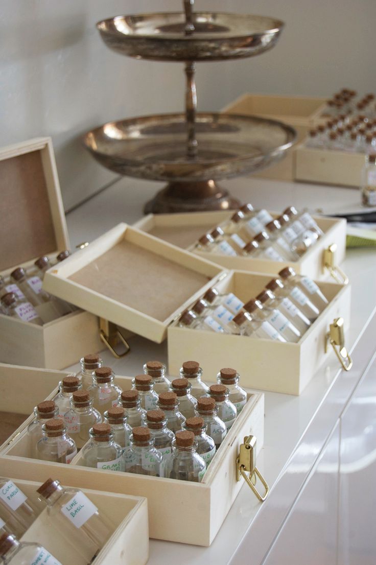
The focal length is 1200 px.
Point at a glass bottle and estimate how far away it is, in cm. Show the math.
Location: (160, 436)
Edge pixels: (155, 410), (164, 475)
Apparent size = √((164 - 155)² + (475 - 410)²) = 66 px
Actual size ≈ 5.6 cm
Distance = focal length × actual size / apparent size = 1200 × 5.6 / 66 = 101.8 cm
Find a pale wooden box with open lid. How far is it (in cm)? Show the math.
Location: (173, 287)
Edge pixels: (67, 260), (323, 359)
Apparent size = √((323 - 67)² + (359 - 260)²) = 274 px
Actual size ≈ 29.4 cm
Distance = focal length × actual size / apparent size = 1200 × 29.4 / 274 = 128.8 cm
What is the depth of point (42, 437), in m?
1.05
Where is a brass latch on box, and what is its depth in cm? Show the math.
Location: (250, 467)
Edge pixels: (244, 438), (260, 501)
Apparent size = √((260 - 244)² + (501 - 438)²) = 65 px
Actual size ≈ 5.7 cm
Distance = focal length × actual size / apparent size = 1200 × 5.7 / 65 = 105.2 cm
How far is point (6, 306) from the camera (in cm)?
127.5
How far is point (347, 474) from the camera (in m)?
1.32
